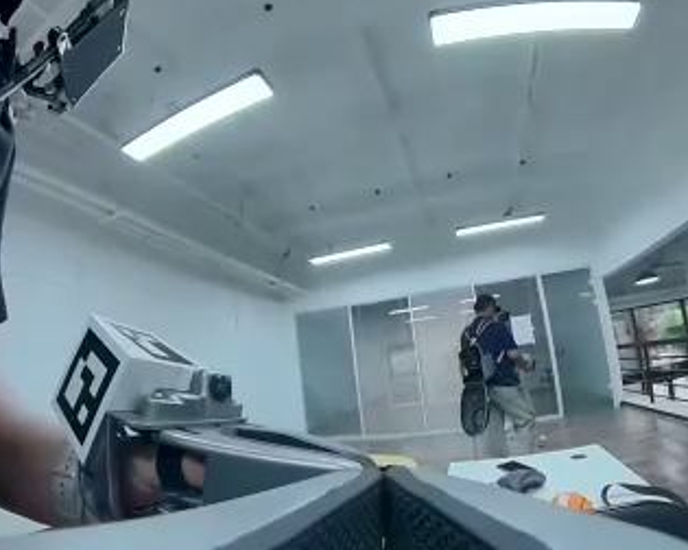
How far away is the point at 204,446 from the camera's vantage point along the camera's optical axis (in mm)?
136

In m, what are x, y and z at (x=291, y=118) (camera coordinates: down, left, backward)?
(-1.583, 0.550, -3.248)

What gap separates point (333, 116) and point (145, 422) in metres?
3.538

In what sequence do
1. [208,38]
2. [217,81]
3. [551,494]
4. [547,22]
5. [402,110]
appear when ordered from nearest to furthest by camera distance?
[551,494] < [547,22] < [208,38] < [217,81] < [402,110]

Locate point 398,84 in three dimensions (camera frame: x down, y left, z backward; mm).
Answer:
(-1787, -469, -2859)

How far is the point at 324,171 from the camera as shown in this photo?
4.151 meters

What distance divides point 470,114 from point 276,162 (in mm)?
2268

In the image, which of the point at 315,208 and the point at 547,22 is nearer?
the point at 547,22

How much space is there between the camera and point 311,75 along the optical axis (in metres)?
2.740

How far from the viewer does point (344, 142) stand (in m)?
3.649

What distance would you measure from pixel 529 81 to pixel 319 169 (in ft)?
8.359

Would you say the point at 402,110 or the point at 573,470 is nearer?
the point at 573,470

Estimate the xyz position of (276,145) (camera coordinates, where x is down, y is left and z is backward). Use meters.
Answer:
(-1.446, 0.766, -3.608)

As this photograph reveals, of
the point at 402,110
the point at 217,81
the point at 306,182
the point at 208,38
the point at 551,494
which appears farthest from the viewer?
the point at 306,182

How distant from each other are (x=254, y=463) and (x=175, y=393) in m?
0.074

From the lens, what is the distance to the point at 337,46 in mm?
2465

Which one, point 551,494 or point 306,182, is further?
point 306,182

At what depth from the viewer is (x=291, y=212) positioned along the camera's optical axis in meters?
5.125

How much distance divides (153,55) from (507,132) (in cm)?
358.2

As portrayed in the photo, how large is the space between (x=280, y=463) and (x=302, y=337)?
19.538ft

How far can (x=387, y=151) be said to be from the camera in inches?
150.71

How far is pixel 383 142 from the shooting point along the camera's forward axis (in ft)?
12.072

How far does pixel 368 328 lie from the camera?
550.8 centimetres
